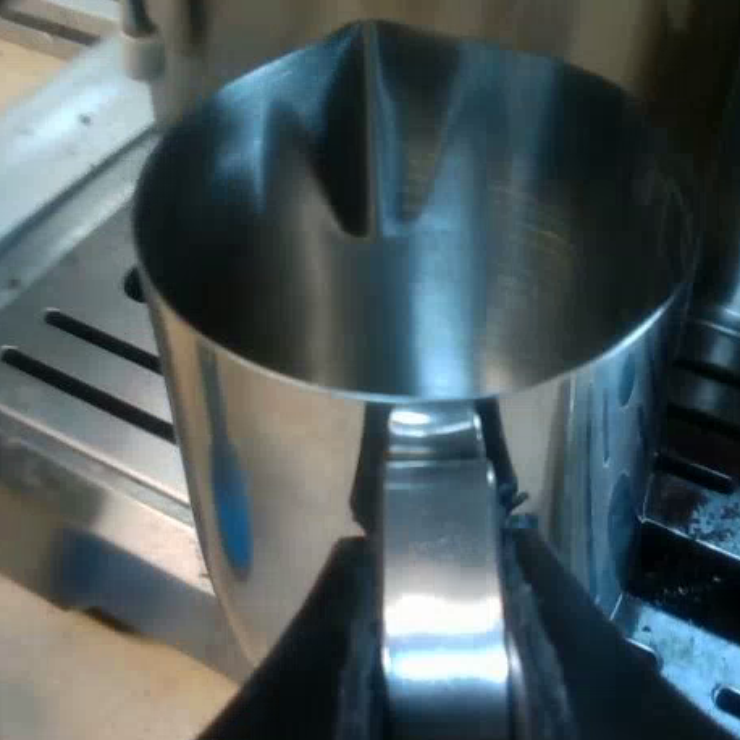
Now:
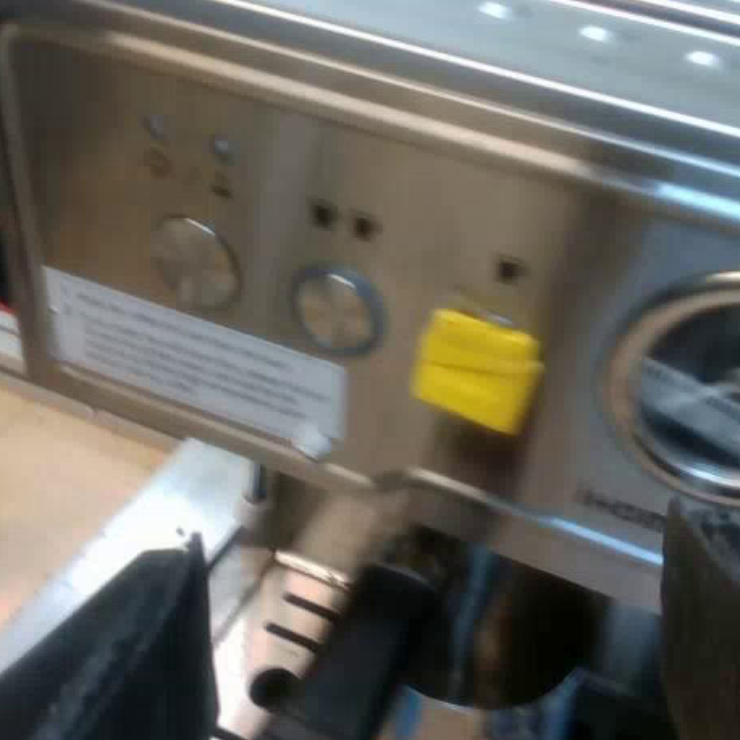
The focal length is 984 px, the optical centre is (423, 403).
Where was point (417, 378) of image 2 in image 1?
out of view
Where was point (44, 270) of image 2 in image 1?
out of view
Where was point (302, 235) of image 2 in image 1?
out of view
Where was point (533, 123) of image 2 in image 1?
out of view
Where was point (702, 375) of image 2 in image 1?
out of view
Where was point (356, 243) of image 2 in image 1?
out of view
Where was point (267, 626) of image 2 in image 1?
hidden
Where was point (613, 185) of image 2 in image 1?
out of view
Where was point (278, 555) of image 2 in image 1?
hidden
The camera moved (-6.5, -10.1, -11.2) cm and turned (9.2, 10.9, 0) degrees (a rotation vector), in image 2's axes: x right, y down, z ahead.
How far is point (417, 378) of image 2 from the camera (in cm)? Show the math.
Match in image 1: out of view, so can't triangulate
Depth ≈ 18.5 cm
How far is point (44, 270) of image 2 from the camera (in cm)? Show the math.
Match in image 1: out of view, so can't triangulate
Depth ≈ 21.2 cm
